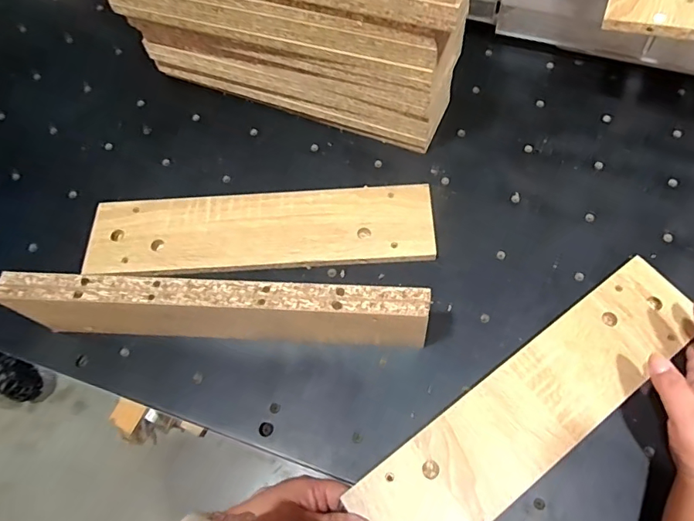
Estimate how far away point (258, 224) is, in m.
0.521
